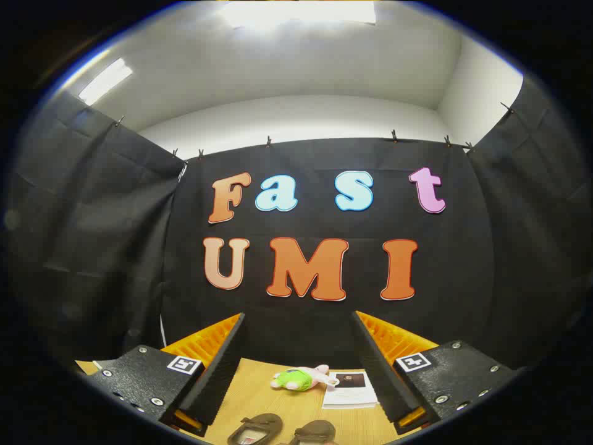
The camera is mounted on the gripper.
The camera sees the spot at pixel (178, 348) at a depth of 8 cm.
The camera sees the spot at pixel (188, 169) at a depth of 139 cm.
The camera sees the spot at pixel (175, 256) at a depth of 110 cm.
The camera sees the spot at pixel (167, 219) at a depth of 119 cm.
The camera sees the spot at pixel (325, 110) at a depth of 184 cm.
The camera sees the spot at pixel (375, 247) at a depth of 85 cm.
